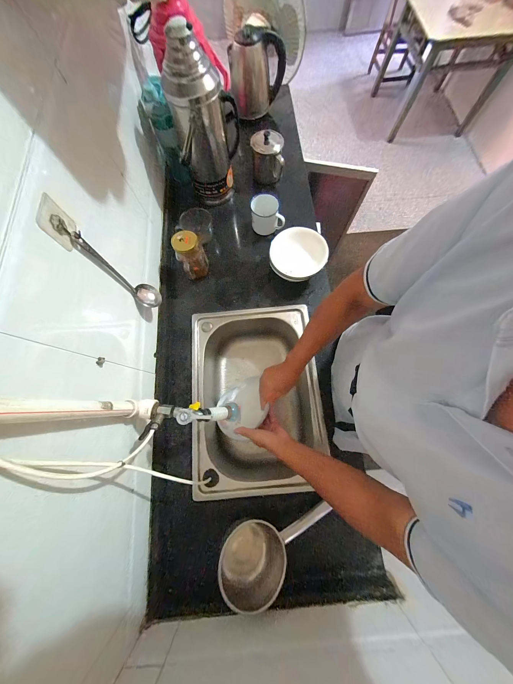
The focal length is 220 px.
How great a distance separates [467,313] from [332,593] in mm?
615

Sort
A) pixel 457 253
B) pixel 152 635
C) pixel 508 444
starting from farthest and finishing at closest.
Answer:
pixel 152 635 > pixel 457 253 > pixel 508 444

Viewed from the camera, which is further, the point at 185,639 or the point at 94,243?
the point at 94,243

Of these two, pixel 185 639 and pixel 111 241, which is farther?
pixel 111 241

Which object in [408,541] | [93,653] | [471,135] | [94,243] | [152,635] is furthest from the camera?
[471,135]

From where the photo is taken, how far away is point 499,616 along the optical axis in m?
0.166

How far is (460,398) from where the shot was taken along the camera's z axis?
198mm

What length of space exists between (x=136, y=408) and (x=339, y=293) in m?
0.468

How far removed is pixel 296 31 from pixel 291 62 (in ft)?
0.625

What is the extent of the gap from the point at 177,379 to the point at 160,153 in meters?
0.749

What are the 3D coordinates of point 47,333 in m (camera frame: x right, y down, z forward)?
(-0.565, -0.022, 0.591)

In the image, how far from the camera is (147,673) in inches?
14.24

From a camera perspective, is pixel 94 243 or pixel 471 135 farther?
pixel 471 135

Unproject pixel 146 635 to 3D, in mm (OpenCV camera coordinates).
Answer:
(-207, 551, 410)

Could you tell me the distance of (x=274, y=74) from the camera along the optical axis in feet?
3.528

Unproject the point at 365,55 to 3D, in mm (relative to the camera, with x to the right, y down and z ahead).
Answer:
(866, -2271, 1731)

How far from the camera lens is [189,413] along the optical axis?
415 mm

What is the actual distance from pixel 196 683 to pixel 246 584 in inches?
5.28

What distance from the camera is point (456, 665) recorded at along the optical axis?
0.323m

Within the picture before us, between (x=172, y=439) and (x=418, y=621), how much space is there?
58.8 centimetres

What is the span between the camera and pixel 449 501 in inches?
8.26

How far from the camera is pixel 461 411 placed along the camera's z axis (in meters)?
0.195

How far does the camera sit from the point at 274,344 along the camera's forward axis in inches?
31.69
